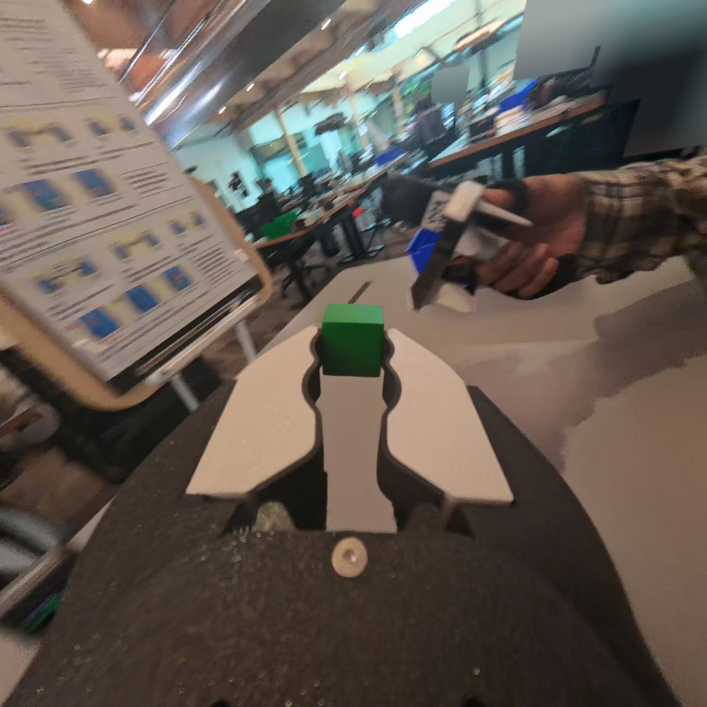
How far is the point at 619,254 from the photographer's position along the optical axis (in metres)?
0.29

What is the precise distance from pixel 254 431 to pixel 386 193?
0.31 m

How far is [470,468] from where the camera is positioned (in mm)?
68

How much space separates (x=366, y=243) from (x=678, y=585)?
4246mm

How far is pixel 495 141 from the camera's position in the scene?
57.23 inches

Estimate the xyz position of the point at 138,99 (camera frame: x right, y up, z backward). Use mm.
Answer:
(-3128, 3701, -4318)

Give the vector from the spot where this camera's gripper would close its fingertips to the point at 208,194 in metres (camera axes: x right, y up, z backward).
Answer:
(-0.242, 0.256, -0.354)

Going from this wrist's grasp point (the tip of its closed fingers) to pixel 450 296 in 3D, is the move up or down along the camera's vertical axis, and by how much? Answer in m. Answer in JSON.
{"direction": "up", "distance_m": 0.042}

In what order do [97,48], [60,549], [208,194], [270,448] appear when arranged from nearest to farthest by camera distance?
[270,448]
[60,549]
[208,194]
[97,48]

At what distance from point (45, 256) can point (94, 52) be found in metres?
0.30

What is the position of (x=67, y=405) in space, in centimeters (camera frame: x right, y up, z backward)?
(-88.1, -15.9, -91.4)

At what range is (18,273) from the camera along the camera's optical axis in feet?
1.05

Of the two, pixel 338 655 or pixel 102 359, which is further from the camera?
pixel 102 359

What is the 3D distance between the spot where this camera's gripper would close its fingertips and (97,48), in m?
5.65

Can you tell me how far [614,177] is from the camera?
272 millimetres

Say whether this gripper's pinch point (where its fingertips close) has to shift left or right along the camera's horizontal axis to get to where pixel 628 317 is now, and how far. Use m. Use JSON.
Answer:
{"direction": "right", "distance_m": 0.356}

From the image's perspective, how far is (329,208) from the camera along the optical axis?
271.2 cm

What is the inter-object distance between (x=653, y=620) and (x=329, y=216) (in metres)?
2.77

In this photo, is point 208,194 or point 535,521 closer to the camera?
point 535,521

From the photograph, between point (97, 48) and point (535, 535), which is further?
point (97, 48)

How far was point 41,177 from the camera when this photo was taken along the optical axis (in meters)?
0.34

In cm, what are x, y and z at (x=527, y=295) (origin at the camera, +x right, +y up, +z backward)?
(16.5, 5.5, -28.2)

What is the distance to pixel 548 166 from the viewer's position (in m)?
1.69

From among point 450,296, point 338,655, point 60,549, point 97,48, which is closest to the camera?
point 338,655

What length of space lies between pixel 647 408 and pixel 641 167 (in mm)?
230

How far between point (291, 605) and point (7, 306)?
450 mm

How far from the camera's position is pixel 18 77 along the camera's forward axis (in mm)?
340
